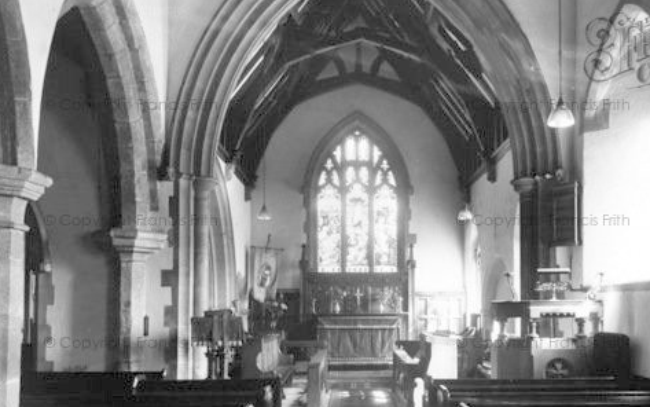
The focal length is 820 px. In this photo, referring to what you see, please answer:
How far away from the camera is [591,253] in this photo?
7645mm

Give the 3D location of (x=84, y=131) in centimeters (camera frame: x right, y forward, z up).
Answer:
(-237, 820, 71)

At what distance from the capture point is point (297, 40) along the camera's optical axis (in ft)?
39.9

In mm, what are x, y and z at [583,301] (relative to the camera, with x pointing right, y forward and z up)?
(2263, 7054, -860)

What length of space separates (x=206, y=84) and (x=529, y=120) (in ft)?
11.1

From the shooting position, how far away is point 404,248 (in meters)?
15.8

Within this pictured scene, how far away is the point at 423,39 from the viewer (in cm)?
1197

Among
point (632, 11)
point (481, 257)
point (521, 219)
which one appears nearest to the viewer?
point (632, 11)

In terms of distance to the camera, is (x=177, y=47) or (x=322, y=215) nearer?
(x=177, y=47)

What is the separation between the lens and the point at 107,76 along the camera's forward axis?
769cm

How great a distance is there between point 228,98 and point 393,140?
7.73 m

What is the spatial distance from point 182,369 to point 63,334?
1.17 metres

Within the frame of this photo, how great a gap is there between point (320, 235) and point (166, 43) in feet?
26.1

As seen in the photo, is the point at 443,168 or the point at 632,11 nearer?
the point at 632,11

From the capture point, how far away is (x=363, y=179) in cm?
1615

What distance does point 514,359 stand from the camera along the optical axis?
269 inches

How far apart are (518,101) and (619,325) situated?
2.69 metres

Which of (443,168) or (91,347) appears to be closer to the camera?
(91,347)

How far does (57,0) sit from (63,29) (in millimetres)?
2052

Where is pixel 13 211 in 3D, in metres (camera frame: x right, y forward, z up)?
(-1.87, 5.00, -0.05)

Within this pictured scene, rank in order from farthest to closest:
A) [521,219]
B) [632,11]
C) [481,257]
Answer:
[481,257]
[521,219]
[632,11]

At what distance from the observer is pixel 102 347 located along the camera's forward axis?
7851mm

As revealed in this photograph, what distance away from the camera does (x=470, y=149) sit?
15201 mm
